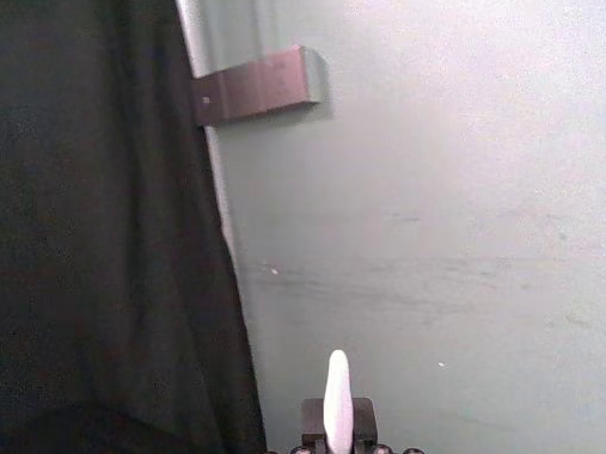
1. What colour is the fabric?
Black
2. Who's farther from the camera here, the point @ [336, 403] or the point at [203, 28]? Return JSON.
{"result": "point at [203, 28]"}
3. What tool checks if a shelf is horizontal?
A spirit level
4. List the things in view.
Dark fabric, a pale grey surface, a reddish-brown block-shaped piece, and a white-tipped part on a dark mount.
5. So how far away from us is the point at [53, 370] in this picture? I need it in millimeters. Return JSON.
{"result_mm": 839}
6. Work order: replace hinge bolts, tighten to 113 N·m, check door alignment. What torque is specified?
113 N·m
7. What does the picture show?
A pale grey, scuffed surface with a reddish-brown block-shaped piece on it, dark fabric on the left, and a white-tipped gripper part at the bottom.
